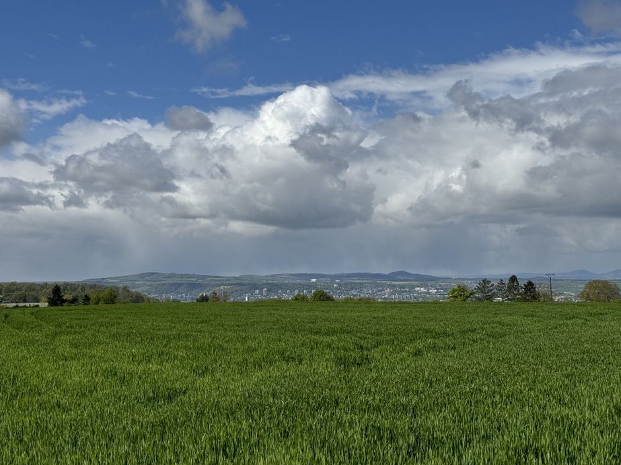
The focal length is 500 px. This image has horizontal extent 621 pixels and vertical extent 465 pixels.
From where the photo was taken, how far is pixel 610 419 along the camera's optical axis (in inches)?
310

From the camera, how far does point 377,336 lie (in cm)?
2278

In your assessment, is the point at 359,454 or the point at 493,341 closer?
the point at 359,454

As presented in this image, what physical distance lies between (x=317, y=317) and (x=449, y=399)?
93.0ft

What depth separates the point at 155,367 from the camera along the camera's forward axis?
47.5 ft

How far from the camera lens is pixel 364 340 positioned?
21449 mm

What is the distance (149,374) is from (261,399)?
497cm

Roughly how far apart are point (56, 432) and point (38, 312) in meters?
49.3

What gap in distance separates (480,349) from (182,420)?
44.8 feet

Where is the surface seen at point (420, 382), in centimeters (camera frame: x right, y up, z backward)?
(252, -343, -1144)

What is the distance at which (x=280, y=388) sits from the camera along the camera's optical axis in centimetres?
1105

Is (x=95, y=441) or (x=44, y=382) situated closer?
(x=95, y=441)

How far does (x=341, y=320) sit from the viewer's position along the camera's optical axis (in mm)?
34548

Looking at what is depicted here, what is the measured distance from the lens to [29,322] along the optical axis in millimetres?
36221

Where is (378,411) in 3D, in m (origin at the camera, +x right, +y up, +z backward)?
(1.19, -3.14, -8.77)

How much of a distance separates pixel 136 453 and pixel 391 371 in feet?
26.8

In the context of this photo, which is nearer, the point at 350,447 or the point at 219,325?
the point at 350,447

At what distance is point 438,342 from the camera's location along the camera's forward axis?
2096cm

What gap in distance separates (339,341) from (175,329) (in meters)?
11.2

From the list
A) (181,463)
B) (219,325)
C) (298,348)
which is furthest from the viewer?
(219,325)

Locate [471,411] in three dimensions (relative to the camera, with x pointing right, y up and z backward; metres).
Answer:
(2.76, -3.06, -8.56)

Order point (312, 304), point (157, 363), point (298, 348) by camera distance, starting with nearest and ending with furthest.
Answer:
point (157, 363) → point (298, 348) → point (312, 304)

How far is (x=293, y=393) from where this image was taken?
10.5m
